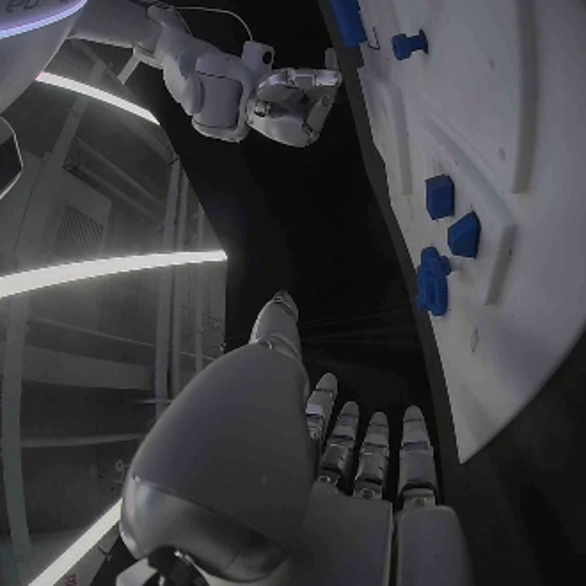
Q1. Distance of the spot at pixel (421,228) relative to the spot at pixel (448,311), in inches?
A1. 3.4

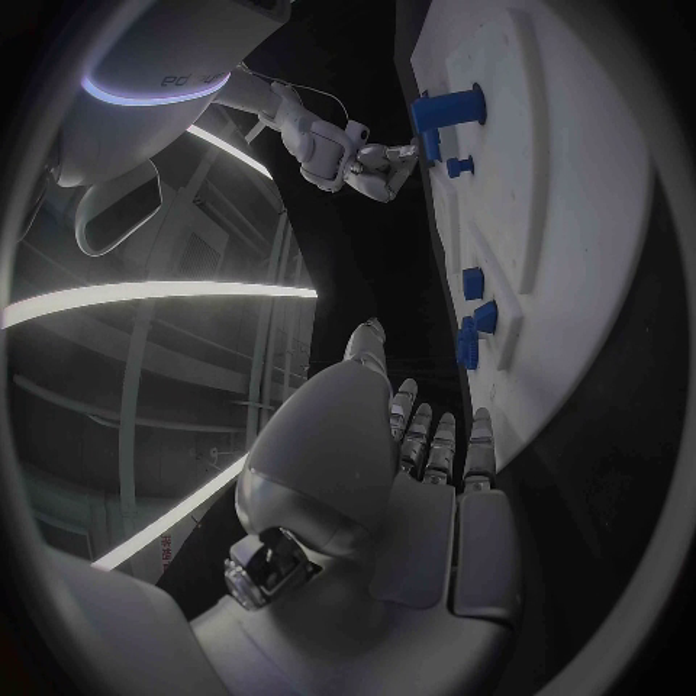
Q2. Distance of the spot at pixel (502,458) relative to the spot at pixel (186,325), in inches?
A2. 105.6

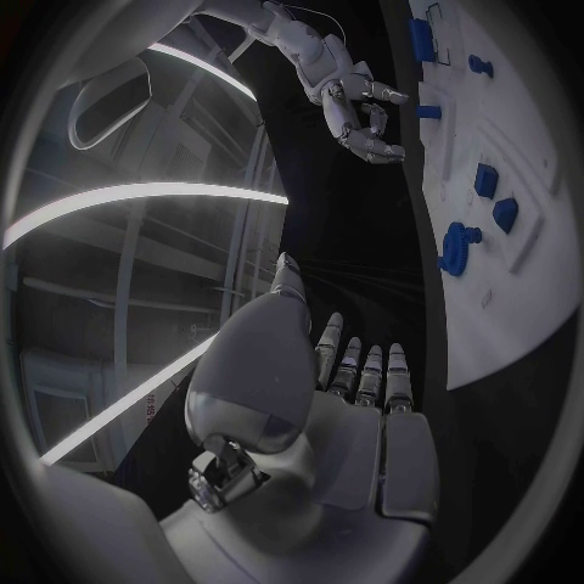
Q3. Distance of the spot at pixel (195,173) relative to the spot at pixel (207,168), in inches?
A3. 10.2

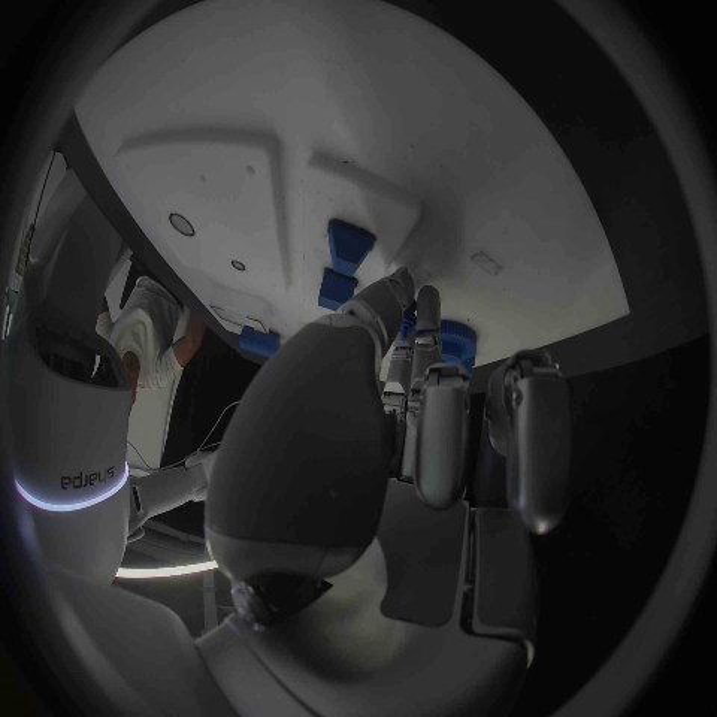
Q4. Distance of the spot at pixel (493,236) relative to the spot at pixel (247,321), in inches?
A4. 9.2

